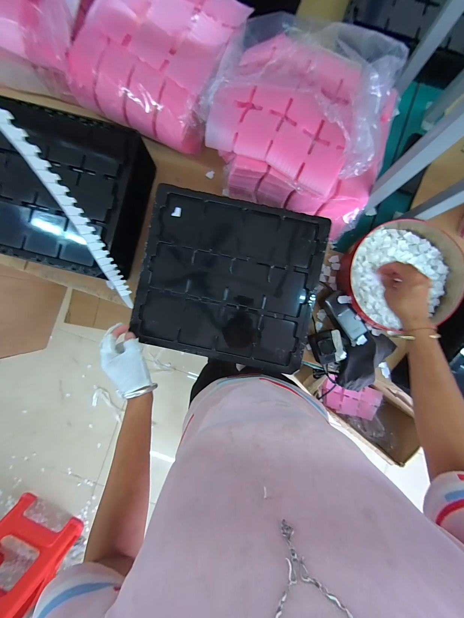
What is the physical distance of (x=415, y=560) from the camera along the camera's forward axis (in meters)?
0.164

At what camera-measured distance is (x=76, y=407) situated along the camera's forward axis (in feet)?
4.361

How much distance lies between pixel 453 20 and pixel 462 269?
0.489 m

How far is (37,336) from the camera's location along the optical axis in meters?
1.273

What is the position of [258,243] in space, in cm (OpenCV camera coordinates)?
(5.8, -14.3, 50.9)

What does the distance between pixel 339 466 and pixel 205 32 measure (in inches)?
32.55

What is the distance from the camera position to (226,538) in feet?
0.586

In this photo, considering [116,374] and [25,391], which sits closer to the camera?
[116,374]

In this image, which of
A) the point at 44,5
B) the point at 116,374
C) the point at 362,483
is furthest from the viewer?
the point at 44,5

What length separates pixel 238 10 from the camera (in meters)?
0.518

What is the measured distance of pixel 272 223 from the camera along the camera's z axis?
0.495m

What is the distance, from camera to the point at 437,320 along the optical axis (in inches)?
23.22

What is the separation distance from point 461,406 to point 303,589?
0.365 metres

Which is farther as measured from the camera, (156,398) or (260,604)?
(156,398)

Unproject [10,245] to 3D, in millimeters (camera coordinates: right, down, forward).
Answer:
(-495, -142, 521)

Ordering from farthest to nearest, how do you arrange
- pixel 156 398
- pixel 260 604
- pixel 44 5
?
pixel 156 398
pixel 44 5
pixel 260 604

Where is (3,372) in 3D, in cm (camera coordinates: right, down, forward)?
(-130.7, 36.2, 133.8)

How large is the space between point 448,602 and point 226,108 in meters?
0.740

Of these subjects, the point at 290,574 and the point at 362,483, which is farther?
the point at 362,483

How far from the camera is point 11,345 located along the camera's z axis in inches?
45.24

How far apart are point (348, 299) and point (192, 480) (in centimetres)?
52.7

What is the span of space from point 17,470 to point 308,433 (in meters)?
1.872

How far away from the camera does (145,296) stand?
1.622 feet
